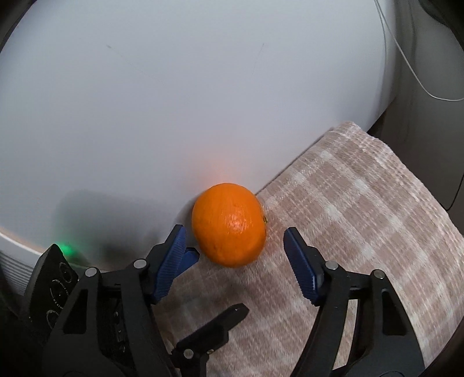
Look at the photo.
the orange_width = 2.2 inches
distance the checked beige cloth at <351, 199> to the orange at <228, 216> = 4.4 inches
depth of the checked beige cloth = 5.3 inches
